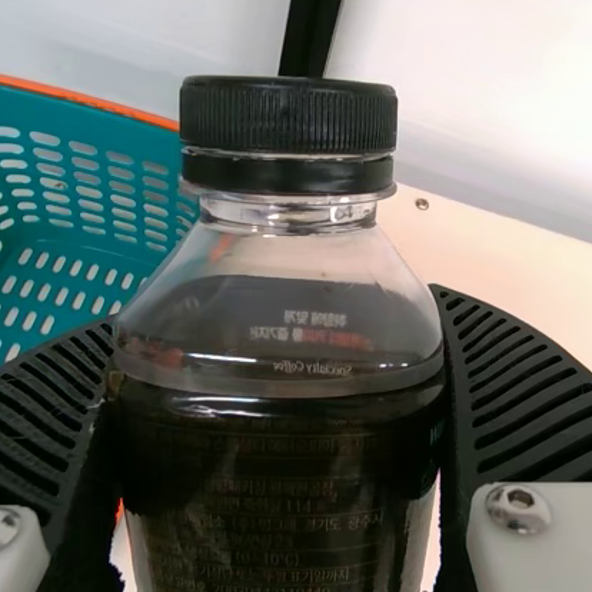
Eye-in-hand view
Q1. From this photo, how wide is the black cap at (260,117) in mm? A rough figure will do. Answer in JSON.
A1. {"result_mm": 17}

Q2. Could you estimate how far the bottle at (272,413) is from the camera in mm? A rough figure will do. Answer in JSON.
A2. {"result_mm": 83}

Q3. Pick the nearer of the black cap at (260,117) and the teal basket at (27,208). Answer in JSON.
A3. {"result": "black cap"}

